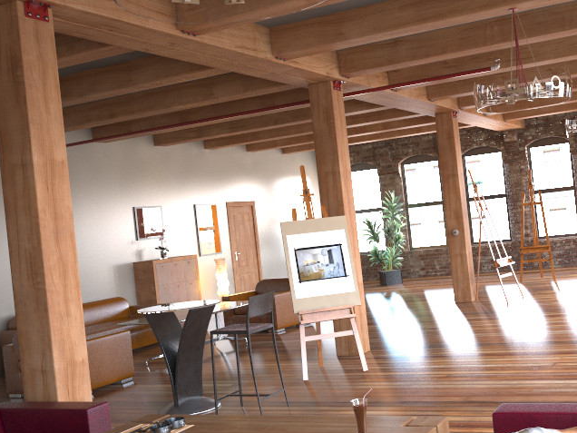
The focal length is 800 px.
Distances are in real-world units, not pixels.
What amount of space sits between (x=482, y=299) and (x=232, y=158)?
5769mm

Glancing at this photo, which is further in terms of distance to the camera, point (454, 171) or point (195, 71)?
point (454, 171)

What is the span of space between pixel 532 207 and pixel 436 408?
9902mm

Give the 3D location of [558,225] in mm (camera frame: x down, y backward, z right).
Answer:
(194, -16835, 5769)

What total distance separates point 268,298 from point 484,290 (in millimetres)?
8379

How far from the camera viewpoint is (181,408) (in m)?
6.96

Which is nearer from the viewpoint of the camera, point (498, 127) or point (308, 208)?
point (308, 208)

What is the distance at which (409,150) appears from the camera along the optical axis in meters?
18.2

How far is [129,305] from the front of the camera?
12.5 metres

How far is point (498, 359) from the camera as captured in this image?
7720mm

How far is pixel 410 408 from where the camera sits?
245 inches

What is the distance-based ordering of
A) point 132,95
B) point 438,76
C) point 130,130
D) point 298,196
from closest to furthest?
1. point 438,76
2. point 132,95
3. point 130,130
4. point 298,196

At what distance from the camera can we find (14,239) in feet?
17.1

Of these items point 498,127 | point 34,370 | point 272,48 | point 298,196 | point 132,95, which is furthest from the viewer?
point 298,196

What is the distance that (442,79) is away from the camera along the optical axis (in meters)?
9.17

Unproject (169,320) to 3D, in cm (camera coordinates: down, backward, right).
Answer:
(94, -731, -107)

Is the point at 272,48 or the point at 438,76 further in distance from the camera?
the point at 438,76

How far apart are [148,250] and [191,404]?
22.1ft

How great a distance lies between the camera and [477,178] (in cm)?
1769

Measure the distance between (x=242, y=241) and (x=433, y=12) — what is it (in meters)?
9.70

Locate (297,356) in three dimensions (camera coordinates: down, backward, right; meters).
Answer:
(1.63, -9.38, 0.10)

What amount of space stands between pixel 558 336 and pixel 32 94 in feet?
20.0

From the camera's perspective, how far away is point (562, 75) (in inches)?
248
